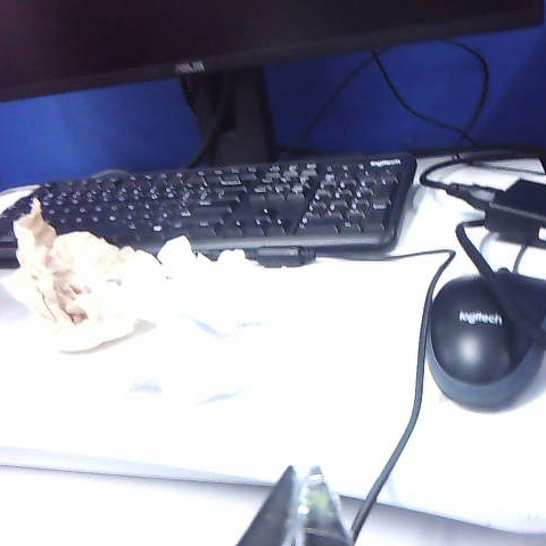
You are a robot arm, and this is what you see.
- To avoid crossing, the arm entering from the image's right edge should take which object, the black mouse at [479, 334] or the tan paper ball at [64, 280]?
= the black mouse
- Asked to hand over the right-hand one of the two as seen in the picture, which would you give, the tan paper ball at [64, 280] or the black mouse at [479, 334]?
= the black mouse
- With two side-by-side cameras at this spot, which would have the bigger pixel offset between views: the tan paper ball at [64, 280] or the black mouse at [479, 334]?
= the black mouse
